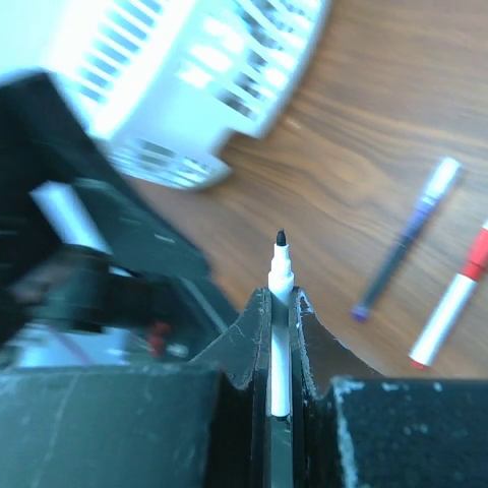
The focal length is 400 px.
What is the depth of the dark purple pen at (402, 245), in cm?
30.2
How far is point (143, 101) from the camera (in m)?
0.342
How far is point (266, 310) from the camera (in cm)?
12.0
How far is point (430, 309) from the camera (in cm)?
28.5
